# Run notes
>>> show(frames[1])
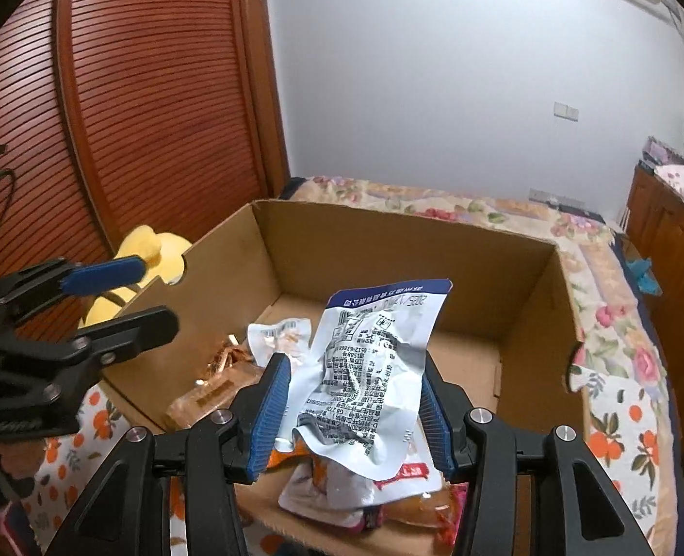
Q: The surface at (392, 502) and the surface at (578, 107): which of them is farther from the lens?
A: surface at (578, 107)
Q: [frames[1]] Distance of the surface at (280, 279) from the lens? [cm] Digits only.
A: 35.9
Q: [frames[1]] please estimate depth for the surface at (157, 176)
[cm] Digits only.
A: 74.1
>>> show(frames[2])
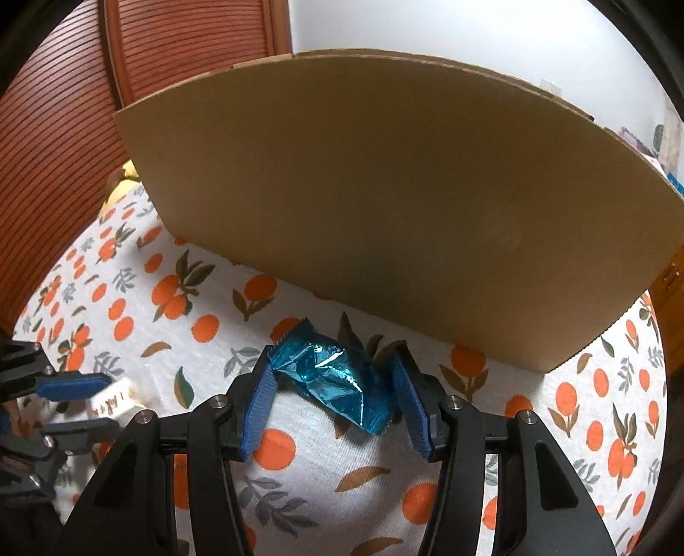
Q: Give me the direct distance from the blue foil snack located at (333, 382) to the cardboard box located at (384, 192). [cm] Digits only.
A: 7.5
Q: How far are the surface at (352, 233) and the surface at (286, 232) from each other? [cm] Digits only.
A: 3.5
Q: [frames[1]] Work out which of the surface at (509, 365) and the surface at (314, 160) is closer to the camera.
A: surface at (509, 365)
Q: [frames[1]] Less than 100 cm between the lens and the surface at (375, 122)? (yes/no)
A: no
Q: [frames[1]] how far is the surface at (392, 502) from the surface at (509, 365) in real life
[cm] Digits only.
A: 15.9
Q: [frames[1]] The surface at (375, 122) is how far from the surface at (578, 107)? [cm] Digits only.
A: 134.7
